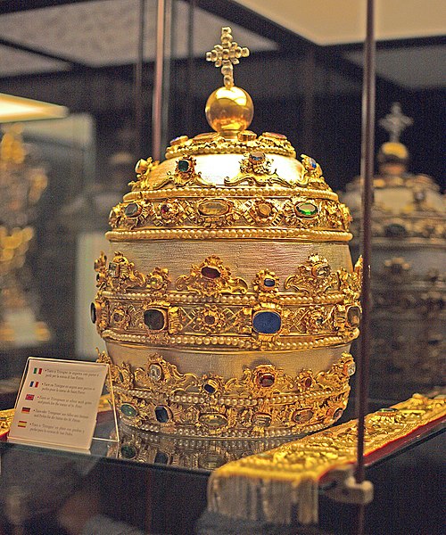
> Find the depth of the gold tiara at (227,306). A rough figure will do.
1.4 metres.
> The gold cross finial at (227,55) is how far from the camera? A rough figure will do.
1.6 metres.
> I need to know: is the point at (90,189) over 1 metre from the camera? Answer yes or no.
Yes.
> What's the depth to the information placard? A rough figure will do.
1.4 metres.
